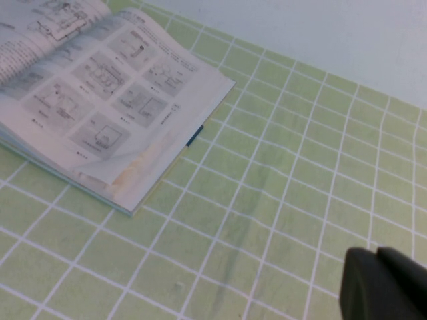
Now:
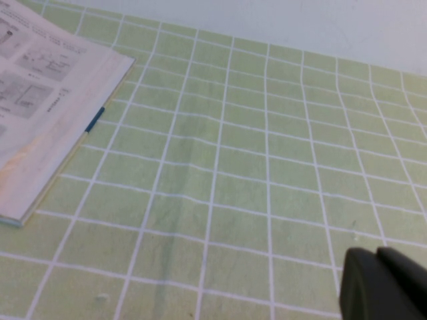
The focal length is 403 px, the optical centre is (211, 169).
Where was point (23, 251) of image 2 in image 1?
[130, 236]
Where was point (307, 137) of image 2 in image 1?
[372, 184]
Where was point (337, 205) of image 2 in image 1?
hidden
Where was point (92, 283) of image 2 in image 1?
[174, 273]
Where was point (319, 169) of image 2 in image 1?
[373, 217]
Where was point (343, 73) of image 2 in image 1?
[424, 125]
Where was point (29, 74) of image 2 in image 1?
[152, 87]
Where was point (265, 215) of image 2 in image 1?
[315, 250]
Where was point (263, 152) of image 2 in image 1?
[327, 191]
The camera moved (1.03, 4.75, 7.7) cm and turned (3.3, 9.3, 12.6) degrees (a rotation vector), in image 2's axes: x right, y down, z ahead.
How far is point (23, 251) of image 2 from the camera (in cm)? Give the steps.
Same point in image 1: (130, 236)
Lens distortion: small
Corrected for the turn = (130, 236) rotated by (-3.3, -9.3, -12.6) degrees = (79, 288)
Parallax in x = 79 − 23 = 56 px
Pixels from centre = 79 − 211 = -132 px
Depth = (focal length × move right − pixels from centre × move ahead) ÷ parallax = (403 × 1.03 − (-132) × 7.7) ÷ 56 = (415.09 − (-1016.4)) ÷ 56 = 1431.49 ÷ 56 = 25.6 cm
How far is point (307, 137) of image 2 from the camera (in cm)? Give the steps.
Same point in image 1: (372, 184)
Lens distortion: small
Corrected for the turn = (372, 184) rotated by (-3.3, -9.3, -12.6) degrees = (303, 179)
Parallax in y = 179 − 137 = 42 px
Pixels from centre = 179 − 169 = 10 px
Depth = (focal length × move down − pixels from centre × move ahead) ÷ parallax = (403 × 4.75 − 10 × 7.7) ÷ 42 = (1914.25 − 77) ÷ 42 = 1837.25 ÷ 42 = 43.7 cm
